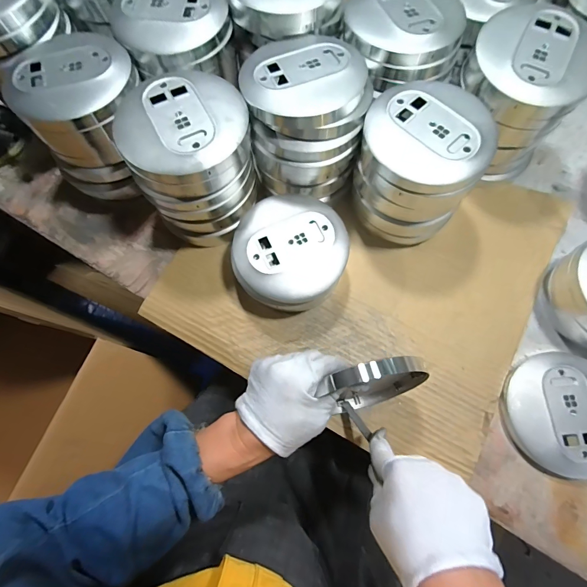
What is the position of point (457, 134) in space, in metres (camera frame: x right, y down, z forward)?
(0.168, -0.162, 0.345)

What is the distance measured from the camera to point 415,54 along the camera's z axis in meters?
0.381

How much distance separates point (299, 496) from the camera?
0.435 metres

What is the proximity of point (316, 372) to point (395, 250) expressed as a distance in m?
0.240

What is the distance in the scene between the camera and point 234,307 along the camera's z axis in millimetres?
439

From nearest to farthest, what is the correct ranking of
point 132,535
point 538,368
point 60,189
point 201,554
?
point 132,535
point 201,554
point 538,368
point 60,189

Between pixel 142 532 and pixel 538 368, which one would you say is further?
pixel 538 368

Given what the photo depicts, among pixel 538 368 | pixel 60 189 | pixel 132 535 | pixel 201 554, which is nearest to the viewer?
pixel 132 535

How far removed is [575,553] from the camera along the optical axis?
0.362 meters

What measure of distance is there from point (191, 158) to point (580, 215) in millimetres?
528

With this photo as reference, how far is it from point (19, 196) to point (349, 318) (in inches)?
19.94

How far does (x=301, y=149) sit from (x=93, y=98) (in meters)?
0.228

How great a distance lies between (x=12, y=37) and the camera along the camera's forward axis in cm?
39.4

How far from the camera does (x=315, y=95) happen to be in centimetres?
34.8

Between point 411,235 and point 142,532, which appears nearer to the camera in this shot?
point 142,532

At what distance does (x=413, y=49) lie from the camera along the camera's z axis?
37.4 centimetres

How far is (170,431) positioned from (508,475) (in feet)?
1.234

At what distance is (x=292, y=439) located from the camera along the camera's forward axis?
296mm

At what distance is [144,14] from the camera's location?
1.247 ft

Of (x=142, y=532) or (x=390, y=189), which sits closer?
(x=142, y=532)

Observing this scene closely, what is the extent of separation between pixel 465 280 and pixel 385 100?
246mm

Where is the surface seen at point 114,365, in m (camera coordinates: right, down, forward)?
(-0.280, 0.112, 0.529)

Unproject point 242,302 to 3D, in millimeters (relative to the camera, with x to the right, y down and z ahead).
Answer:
(-67, 11, 441)
